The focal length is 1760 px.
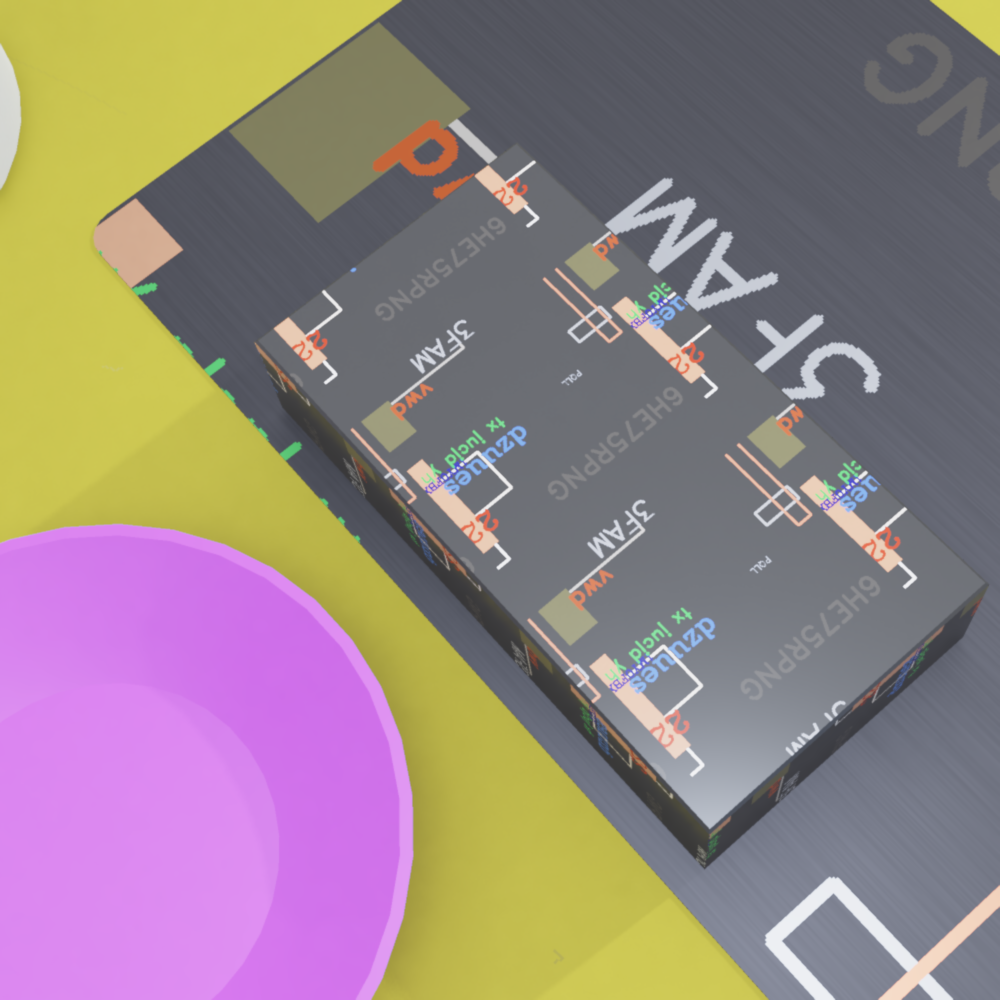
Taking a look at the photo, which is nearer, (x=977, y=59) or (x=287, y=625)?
(x=287, y=625)

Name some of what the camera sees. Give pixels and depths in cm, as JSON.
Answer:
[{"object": "box", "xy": [620, 498], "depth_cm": 41.8}]

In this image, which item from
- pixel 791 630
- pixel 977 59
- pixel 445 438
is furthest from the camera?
pixel 977 59

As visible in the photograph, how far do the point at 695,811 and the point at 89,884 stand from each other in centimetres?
15.0

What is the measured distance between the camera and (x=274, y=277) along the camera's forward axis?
49.5cm

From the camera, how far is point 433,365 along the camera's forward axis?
0.44 metres

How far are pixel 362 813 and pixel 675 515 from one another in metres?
0.10

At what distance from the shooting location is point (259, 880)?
0.42m

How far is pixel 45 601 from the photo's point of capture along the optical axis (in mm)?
444

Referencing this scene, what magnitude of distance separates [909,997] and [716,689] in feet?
0.28

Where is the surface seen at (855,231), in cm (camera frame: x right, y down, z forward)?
(9.8, -7.4, 48.6)

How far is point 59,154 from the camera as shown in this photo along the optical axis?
51.8 centimetres

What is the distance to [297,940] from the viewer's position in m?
0.41

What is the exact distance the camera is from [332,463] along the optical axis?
1.542 ft

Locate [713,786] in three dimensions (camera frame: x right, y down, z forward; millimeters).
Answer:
(47, 63, 388)

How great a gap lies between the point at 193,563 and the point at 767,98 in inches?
8.38

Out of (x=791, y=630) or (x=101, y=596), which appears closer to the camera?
(x=791, y=630)

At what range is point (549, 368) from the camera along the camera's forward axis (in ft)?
1.42
